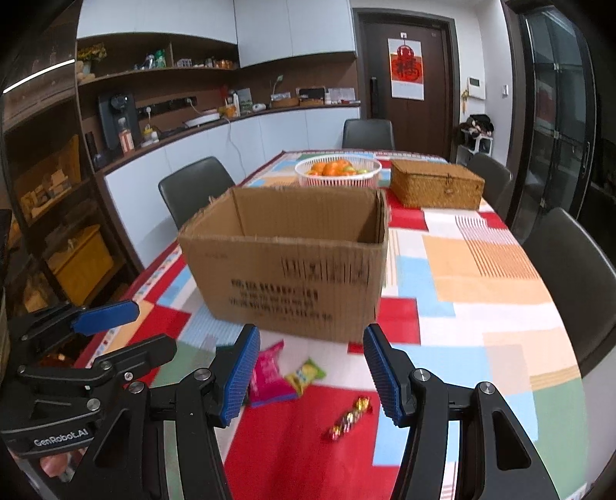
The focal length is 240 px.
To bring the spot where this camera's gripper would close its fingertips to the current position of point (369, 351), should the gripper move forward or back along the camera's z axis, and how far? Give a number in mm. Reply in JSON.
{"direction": "back", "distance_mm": 22}

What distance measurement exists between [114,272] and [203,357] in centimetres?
100.4

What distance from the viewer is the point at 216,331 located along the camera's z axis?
32.4 cm

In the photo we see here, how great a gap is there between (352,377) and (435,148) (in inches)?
101.68

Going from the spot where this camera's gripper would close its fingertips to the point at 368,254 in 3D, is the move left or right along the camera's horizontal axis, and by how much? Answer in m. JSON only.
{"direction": "right", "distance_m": 0.046}

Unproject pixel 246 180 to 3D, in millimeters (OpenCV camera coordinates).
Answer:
(-255, -330, 861)

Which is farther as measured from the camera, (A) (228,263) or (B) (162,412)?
(A) (228,263)

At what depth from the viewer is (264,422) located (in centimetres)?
21.8

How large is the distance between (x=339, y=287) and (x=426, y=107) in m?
2.514

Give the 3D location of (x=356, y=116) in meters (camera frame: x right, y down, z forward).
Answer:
(0.373, -1.246, 1.683)

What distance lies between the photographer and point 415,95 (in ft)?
5.726

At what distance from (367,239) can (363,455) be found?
28.8 centimetres

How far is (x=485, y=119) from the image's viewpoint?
141.4cm

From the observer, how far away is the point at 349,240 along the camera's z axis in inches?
14.09

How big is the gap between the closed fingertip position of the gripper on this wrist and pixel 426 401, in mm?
77

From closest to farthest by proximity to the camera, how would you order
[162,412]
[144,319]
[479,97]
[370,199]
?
[162,412] → [370,199] → [144,319] → [479,97]

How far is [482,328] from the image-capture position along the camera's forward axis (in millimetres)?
274

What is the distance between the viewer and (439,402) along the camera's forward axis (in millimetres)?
60

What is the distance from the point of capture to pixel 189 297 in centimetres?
38.4

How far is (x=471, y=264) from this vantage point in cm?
38.1

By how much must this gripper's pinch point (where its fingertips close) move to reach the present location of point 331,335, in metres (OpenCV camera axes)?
(0.023, 0.050, 0.154)

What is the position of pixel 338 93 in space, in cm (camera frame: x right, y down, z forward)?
(24.6, -157.5, 175.0)

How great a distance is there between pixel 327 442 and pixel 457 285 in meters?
0.313

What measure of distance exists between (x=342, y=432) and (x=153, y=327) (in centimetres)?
33.5

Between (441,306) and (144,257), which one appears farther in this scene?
(144,257)

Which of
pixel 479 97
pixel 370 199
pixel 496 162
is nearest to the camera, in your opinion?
pixel 370 199

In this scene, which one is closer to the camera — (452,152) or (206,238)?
(206,238)
